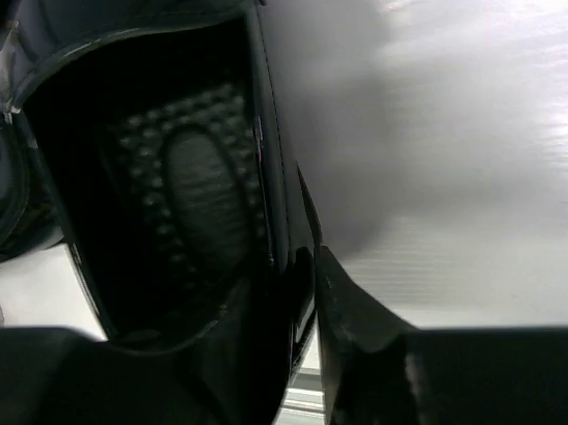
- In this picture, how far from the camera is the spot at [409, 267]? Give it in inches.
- 8 in.
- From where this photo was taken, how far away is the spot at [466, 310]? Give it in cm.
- 19 cm.
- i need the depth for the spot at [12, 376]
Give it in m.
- 0.03 m.
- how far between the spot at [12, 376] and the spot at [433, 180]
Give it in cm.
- 16 cm.
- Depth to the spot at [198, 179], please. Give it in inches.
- 7 in.
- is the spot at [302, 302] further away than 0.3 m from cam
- No.
